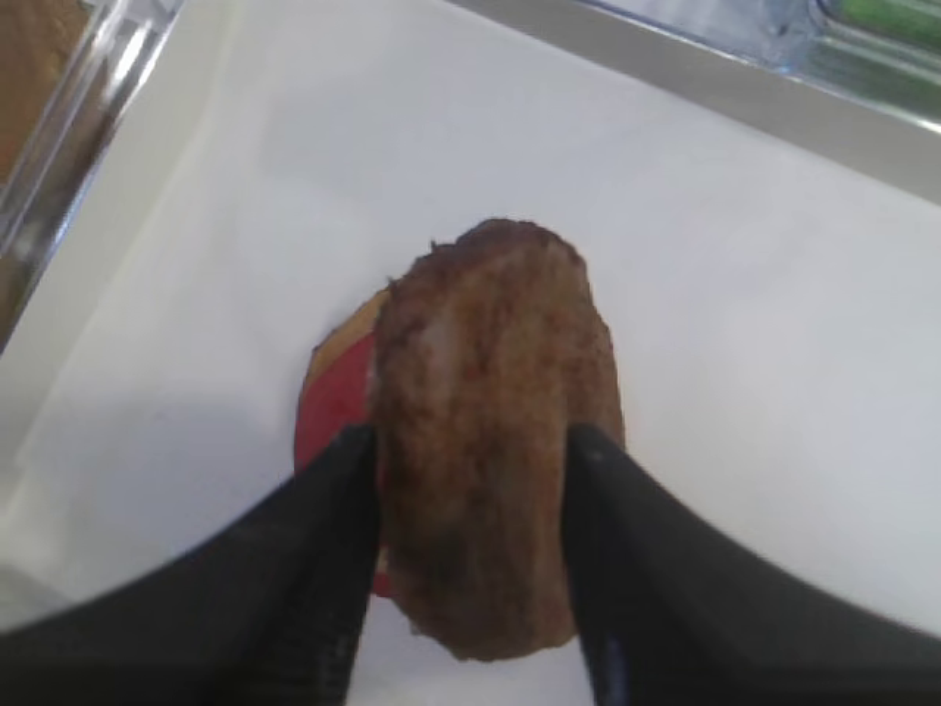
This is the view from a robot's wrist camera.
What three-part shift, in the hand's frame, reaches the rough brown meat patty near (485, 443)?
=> Looks like 0.2 cm right, 0.7 cm up and 0.1 cm back.
